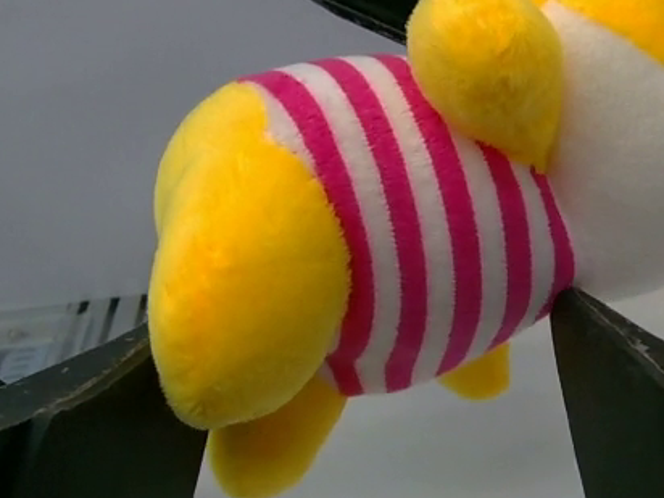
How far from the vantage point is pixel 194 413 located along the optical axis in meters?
0.10

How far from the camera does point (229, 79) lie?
0.55 meters

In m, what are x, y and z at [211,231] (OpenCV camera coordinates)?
(-0.017, -0.003, 0.095)

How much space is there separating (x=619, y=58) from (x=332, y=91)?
2.01 inches

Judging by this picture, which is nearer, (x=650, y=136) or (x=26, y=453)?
(x=26, y=453)

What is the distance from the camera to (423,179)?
10.5 centimetres

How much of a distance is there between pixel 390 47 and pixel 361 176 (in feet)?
1.56

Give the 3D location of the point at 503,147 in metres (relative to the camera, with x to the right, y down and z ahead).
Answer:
(0.030, -0.018, 0.109)

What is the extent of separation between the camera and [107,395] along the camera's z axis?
0.09m

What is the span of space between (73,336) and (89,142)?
7.24 inches

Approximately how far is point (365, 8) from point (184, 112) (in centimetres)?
40.2

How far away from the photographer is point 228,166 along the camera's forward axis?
10.0 cm

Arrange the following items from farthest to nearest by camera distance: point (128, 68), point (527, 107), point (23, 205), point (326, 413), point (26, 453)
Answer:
1. point (23, 205)
2. point (128, 68)
3. point (326, 413)
4. point (527, 107)
5. point (26, 453)

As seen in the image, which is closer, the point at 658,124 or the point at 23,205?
the point at 658,124

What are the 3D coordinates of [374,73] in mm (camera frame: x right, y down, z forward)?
(8, -31, 111)

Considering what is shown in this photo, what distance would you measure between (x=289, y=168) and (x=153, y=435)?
51mm

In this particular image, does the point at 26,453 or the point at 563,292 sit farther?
the point at 563,292

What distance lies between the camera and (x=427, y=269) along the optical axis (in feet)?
0.35

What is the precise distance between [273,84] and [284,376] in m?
0.05

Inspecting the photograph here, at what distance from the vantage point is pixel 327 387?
0.395 ft

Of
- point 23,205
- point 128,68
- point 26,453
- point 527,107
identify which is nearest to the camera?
point 26,453

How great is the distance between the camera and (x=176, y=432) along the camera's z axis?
0.399 feet

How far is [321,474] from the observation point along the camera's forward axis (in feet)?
1.53
